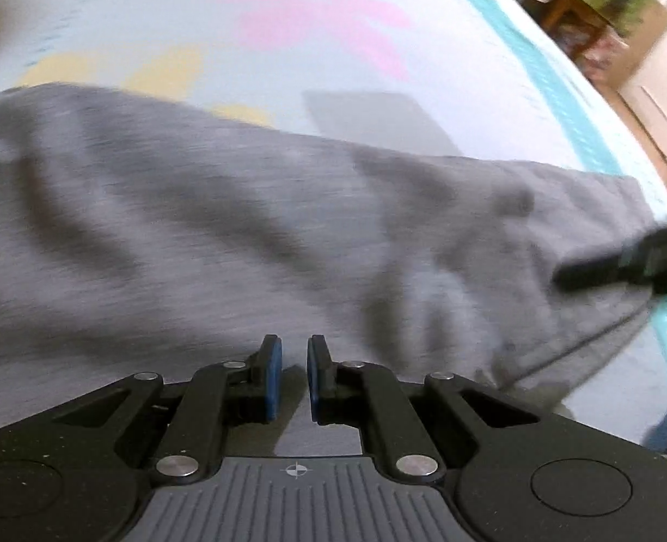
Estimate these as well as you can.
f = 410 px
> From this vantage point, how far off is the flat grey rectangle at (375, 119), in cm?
Approx. 29 centimeters.
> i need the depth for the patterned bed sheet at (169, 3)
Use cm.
Approx. 30 centimeters.
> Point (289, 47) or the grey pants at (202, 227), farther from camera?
Point (289, 47).
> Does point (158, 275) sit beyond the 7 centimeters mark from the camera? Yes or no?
Yes.
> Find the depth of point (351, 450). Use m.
Approx. 0.15 meters.
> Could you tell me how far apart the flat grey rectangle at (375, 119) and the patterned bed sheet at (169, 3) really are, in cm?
Approx. 22 centimeters.
